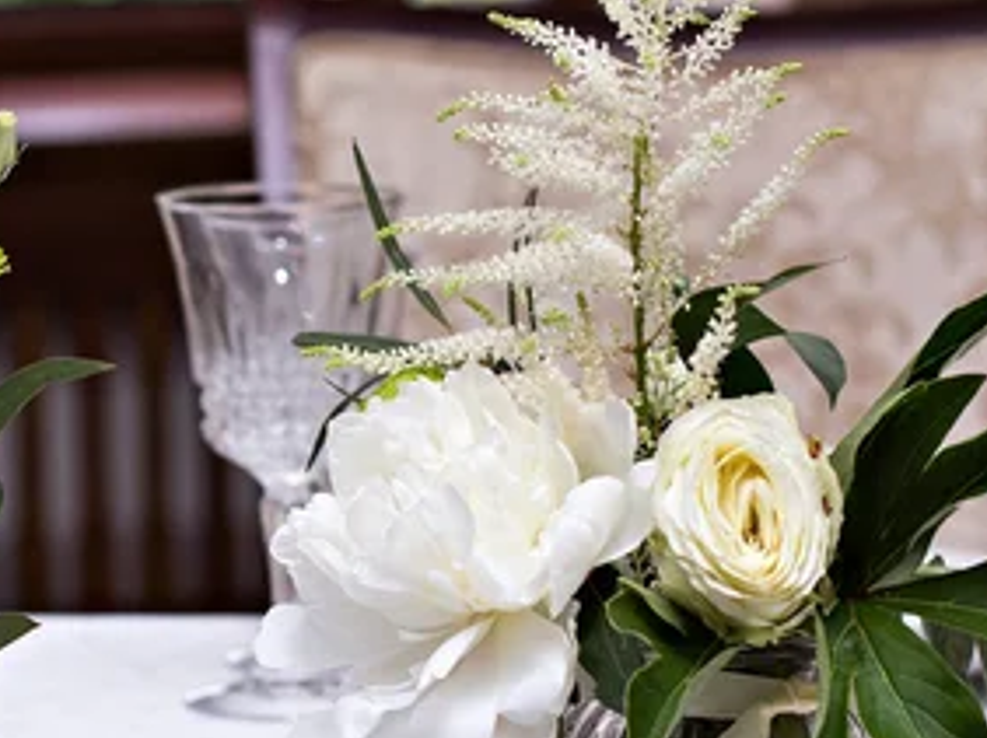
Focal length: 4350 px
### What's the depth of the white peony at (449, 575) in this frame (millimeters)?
Roughly 1110 mm

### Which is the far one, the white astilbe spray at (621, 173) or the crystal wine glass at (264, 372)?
The crystal wine glass

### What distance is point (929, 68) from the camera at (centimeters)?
Roughly 216 cm

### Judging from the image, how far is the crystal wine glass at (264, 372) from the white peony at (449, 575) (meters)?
Roughly 0.50 m

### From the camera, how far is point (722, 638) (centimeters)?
Roughly 112 cm

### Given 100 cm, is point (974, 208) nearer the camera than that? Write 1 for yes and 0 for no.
0

